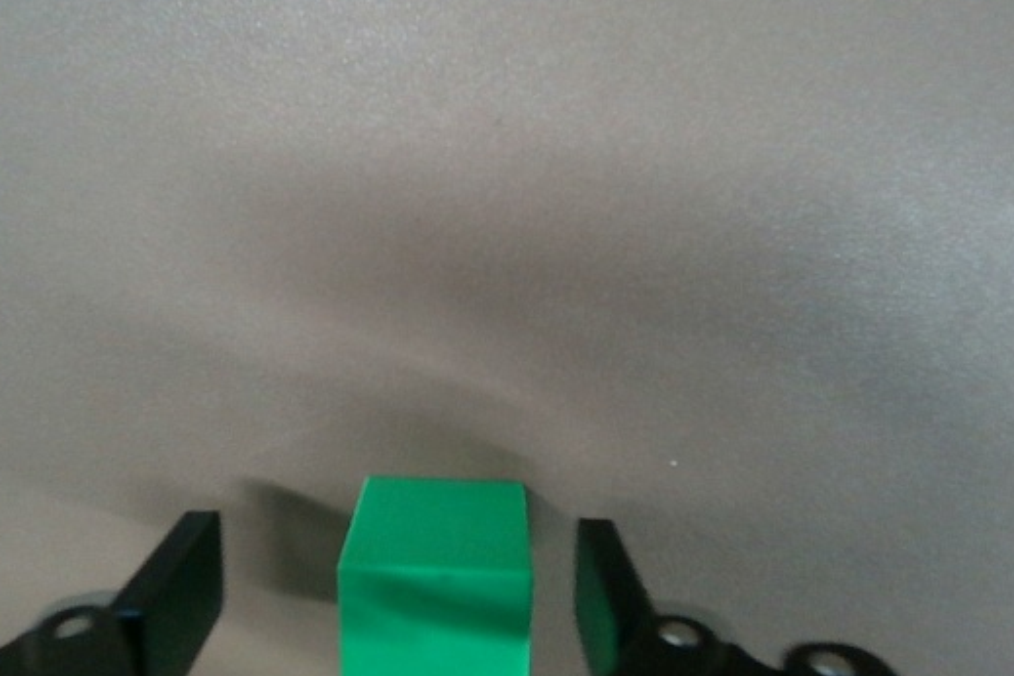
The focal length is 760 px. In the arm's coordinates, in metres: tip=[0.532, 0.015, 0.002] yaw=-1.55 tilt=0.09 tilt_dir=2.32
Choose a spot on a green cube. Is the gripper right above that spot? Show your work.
Green cube: at (434, 637)
Going straight down, the gripper lands at: (398, 577)
Gap right in the picture ≈ 0.011 m
Gap up in the picture ≈ 0.008 m (as if seen from straight overhead; perspective puts the point's pixel below the landing spot)
Picture right, in the arm's axes = (cos(yaw), sin(yaw)) = (cos(-1.55), sin(-1.55)) = (0.021, -1.000)
Picture up, in the arm's axes = (-sin(yaw), cos(yaw)) = (1.000, 0.021)
Move = gap right * picture right + gap up * picture up = 0.011 * (0.021, -1.000) + 0.008 * (1.000, 0.021) = (0.008, -0.011) m
Target = tip + move = (0.532, 0.015) + (0.008, -0.011) = (0.540, 0.004) m
Distance to move = sqrt(0.008^2 + (-0.011)^2) = 0.014 m
Lined up (within 0.02 m)? 0.014 < 0.02, so yes
